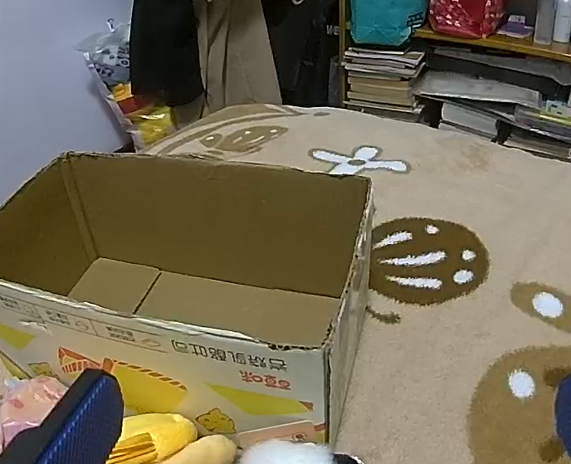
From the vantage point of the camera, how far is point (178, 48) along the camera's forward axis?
1.18m

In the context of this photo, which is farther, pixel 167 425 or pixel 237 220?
pixel 237 220

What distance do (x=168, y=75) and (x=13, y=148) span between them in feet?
1.48

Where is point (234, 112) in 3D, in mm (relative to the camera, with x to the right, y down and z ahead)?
(-81, -183, 775)

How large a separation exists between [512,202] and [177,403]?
37.9 centimetres

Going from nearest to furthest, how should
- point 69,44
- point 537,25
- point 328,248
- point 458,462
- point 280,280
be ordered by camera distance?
point 458,462 < point 328,248 < point 280,280 < point 537,25 < point 69,44

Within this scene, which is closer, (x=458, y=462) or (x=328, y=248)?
(x=458, y=462)

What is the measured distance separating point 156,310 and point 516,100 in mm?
1052

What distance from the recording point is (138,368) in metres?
0.26

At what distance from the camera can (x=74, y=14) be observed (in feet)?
3.90

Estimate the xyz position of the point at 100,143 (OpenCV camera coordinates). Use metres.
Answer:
(-0.548, -0.256, 1.421)

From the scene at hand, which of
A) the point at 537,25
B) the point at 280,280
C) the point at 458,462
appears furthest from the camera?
the point at 537,25

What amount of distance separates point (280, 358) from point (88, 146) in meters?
1.34

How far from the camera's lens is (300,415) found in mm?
250

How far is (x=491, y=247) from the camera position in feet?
1.39

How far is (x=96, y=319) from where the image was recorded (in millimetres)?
244

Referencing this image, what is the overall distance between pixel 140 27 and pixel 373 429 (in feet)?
3.71

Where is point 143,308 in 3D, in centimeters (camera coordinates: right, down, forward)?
(-11.2, 5.9, 38.9)

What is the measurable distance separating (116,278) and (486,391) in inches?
11.94

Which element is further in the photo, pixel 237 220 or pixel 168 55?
pixel 168 55

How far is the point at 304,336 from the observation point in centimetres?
35.8

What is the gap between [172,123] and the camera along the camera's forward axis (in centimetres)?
131.3

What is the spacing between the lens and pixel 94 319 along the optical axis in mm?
244
